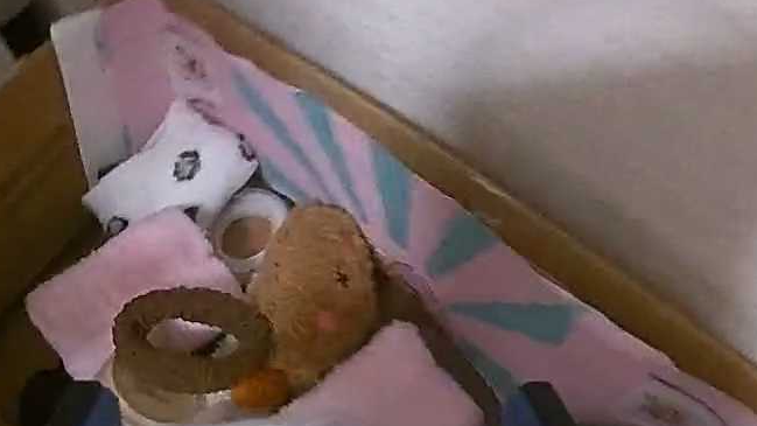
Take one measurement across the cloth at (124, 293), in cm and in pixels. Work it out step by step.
Physical size ≈ 7.2 cm
Endpoints: (47, 340), (209, 243)
Apparent size = √((209 - 47)² + (340 - 243)²) = 189 px
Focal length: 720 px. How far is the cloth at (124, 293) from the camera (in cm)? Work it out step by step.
Distance = focal length × physical size / apparent size = 720 × 7.2 / 189 = 27.4 cm
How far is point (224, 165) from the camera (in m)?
0.30
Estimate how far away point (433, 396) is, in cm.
23.7
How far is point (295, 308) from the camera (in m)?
0.25
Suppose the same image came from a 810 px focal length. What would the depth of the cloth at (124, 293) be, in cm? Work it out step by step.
Distance = focal length × physical size / apparent size = 810 × 7.2 / 189 = 30.9 cm
